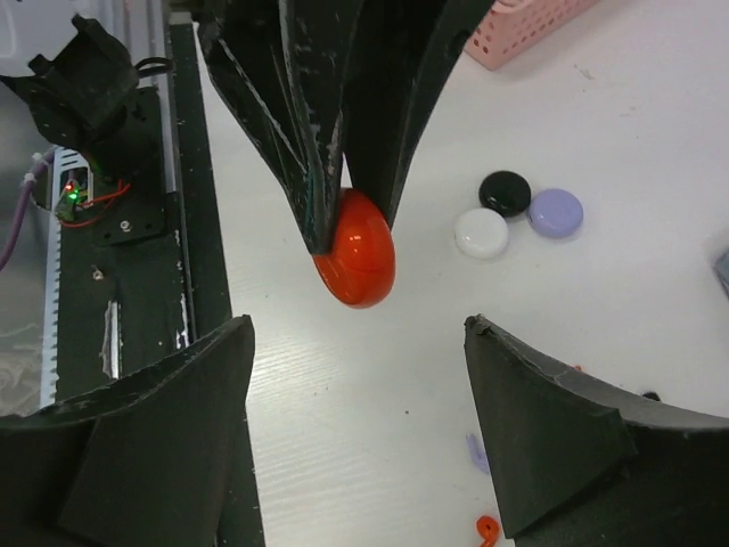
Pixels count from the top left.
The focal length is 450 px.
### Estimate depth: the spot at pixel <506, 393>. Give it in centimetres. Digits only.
10.7

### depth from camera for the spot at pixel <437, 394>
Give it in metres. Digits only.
0.364

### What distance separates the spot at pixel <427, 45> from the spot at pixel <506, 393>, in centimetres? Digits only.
9.3

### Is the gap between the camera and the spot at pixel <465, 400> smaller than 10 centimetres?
No.

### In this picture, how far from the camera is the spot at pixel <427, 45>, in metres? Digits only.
0.120

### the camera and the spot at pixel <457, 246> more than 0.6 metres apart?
No.

